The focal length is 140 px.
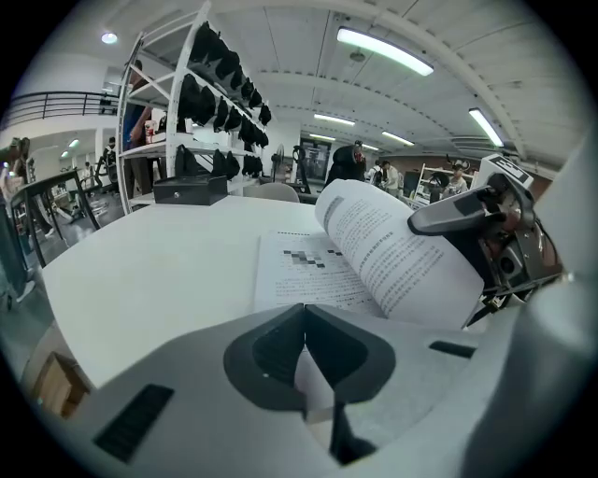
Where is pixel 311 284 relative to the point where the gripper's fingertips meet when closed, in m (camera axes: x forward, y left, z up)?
(0.055, -0.004, -0.006)

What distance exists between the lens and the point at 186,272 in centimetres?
15.3

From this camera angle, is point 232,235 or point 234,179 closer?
point 232,235

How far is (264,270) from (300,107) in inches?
201.78

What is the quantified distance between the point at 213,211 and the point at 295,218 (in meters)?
0.231

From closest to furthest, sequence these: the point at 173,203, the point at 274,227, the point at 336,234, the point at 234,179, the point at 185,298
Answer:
the point at 185,298, the point at 336,234, the point at 274,227, the point at 173,203, the point at 234,179

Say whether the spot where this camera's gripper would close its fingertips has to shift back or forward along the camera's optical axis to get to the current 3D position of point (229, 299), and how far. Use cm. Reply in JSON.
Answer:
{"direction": "forward", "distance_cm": 2.3}

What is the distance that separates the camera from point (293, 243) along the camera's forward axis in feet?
0.809

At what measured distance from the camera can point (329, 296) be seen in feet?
0.494

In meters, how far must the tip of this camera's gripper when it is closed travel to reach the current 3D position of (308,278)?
0.063

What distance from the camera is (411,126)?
2819 mm

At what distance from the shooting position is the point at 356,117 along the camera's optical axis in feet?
11.204

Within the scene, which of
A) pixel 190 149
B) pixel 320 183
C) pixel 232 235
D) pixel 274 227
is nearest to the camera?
pixel 232 235

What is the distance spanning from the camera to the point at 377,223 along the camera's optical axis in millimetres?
149

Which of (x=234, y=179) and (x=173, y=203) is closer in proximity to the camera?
(x=173, y=203)

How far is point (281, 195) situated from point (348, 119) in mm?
4888

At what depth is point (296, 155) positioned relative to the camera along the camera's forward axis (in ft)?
4.770

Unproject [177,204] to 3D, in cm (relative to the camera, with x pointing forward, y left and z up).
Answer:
(36.6, 40.4, 9.9)

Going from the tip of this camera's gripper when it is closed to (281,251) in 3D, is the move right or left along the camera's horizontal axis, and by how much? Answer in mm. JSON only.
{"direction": "left", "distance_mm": 39}

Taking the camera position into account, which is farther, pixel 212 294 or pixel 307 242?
pixel 307 242

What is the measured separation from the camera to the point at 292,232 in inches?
11.25

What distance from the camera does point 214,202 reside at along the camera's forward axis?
409mm

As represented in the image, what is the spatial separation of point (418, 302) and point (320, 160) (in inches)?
211.21

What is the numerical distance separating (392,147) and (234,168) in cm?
630.2

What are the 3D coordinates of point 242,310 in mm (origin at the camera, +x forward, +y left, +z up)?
(124, 58, -75)

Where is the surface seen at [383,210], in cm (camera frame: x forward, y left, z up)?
(15.6, -10.0, 3.0)

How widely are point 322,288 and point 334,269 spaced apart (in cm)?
4.4
